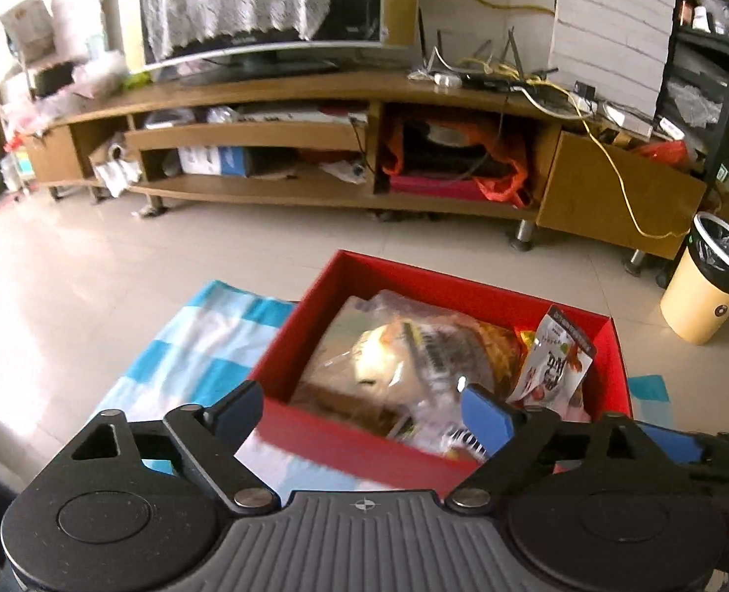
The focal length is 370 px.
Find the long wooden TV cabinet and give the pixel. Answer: column 316, row 133
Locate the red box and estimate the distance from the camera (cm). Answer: column 346, row 444, 22 centimeters
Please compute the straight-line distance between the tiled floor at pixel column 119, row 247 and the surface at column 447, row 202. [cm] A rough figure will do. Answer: 95
